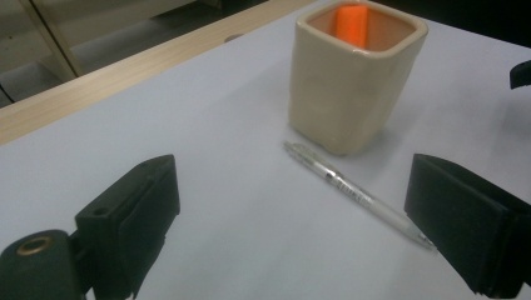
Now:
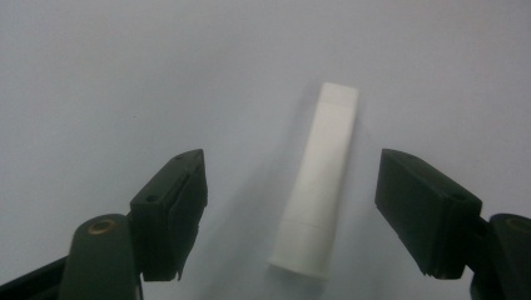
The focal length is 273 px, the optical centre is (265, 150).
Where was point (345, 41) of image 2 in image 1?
out of view
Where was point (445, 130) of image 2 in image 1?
out of view
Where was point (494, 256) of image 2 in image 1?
on the gripper
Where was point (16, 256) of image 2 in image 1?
out of view
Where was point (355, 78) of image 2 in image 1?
out of view
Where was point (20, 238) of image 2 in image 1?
out of view
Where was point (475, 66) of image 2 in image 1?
out of view
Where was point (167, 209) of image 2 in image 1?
on the gripper
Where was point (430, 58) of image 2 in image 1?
out of view
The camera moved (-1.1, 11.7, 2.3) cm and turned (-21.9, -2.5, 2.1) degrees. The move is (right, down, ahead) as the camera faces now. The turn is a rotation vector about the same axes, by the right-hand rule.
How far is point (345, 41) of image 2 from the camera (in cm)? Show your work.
Same point in image 1: out of view, so can't triangulate
Depth by eye: about 16.8 cm
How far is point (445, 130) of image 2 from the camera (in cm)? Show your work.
Same point in image 1: out of view, so can't triangulate
Depth by eye: about 14.6 cm
